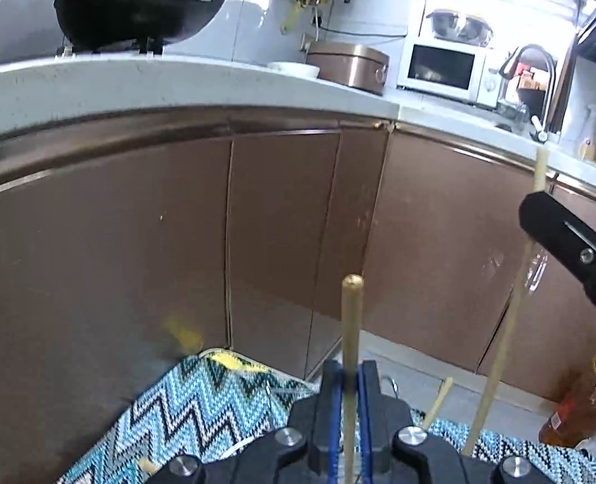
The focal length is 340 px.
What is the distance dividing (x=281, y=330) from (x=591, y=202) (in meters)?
0.807

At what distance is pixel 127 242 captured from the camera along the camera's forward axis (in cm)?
28.5

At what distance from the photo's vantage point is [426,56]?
118.2 centimetres

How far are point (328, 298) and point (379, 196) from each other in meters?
0.323

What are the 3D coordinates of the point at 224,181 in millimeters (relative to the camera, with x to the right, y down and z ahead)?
(-85, -71, 384)

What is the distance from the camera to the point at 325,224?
0.676 m

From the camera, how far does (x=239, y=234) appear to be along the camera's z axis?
44.1cm

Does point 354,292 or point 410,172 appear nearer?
point 354,292

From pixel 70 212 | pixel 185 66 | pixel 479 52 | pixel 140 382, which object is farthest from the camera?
pixel 479 52

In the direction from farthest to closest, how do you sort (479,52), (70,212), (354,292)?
1. (479,52)
2. (70,212)
3. (354,292)

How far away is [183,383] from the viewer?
361 millimetres

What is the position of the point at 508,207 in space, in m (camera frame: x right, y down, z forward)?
(0.524, -0.102, 0.737)

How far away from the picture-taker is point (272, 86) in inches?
14.94

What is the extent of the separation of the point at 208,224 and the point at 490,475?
0.365 metres

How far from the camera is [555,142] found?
3.352ft

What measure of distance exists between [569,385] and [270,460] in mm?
1137

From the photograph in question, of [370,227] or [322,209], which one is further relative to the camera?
[370,227]

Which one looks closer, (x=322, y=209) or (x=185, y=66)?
(x=185, y=66)

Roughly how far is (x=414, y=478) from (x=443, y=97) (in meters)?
1.433

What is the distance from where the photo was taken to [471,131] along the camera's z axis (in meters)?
0.739

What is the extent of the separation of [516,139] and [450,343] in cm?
63.1

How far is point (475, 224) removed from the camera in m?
0.801

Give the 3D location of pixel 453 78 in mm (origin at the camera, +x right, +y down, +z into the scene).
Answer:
(586, -673, 1145)
